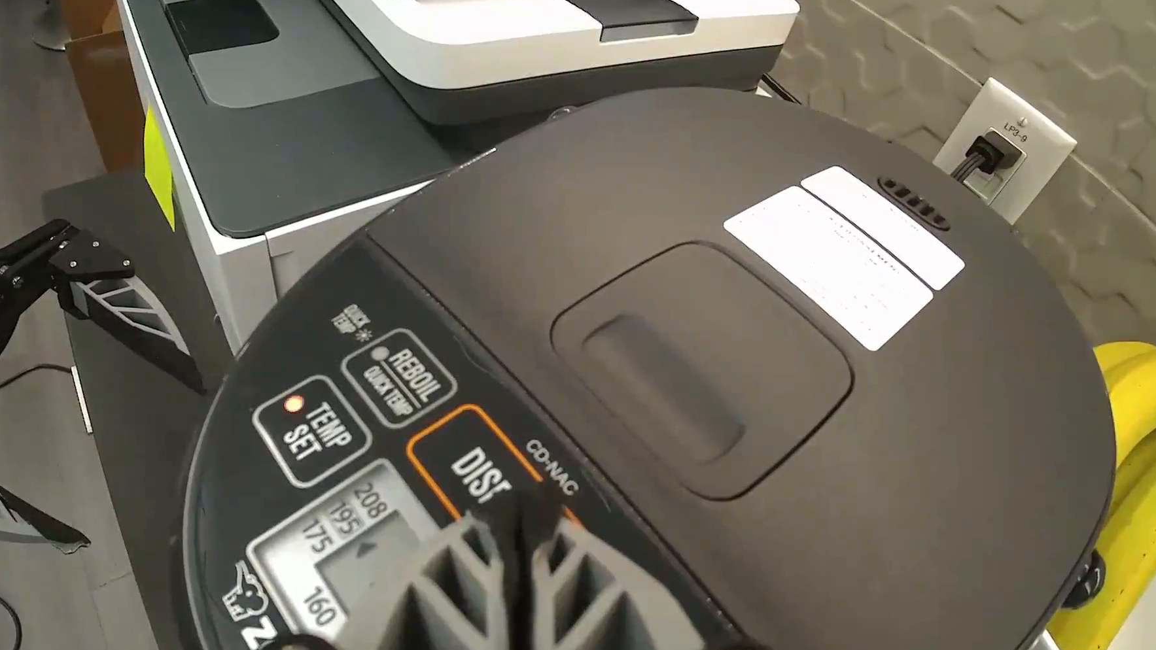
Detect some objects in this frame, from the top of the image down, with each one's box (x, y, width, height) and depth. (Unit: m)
white wall outlet: [934, 78, 141, 145]; 0.376 m
yellow sticky note: [143, 111, 33, 117]; 0.467 m
black power plug: [951, 131, 70, 52]; 0.379 m

